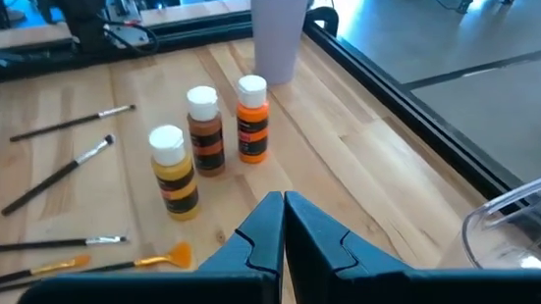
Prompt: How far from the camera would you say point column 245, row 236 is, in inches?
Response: ~2.8 inches

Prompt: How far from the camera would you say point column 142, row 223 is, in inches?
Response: ~12.0 inches

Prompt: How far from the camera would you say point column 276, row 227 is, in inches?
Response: ~3.1 inches

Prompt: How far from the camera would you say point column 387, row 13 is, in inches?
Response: ~108.3 inches

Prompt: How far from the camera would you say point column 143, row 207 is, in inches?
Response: ~12.5 inches

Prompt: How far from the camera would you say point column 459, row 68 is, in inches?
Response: ~85.1 inches

